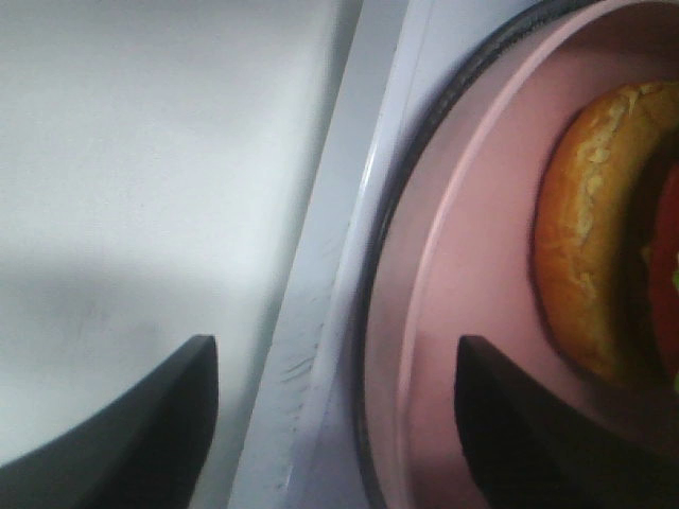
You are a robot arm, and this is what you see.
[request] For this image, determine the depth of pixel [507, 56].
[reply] 14.2 centimetres
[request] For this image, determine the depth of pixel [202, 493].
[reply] 18.5 centimetres
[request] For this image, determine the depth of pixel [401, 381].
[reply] 12.1 centimetres
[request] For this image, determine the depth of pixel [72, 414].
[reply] 16.2 centimetres
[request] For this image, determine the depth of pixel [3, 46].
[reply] 14.4 centimetres
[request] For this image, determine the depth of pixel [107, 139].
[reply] 16.0 centimetres
